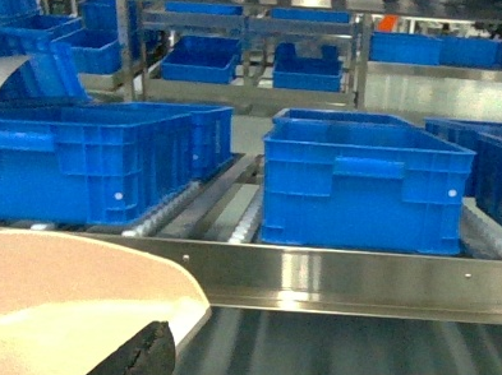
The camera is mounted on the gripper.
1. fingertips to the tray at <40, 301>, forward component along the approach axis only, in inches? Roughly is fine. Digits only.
8
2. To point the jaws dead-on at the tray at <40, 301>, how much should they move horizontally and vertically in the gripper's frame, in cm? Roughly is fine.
left by 20 / down by 14
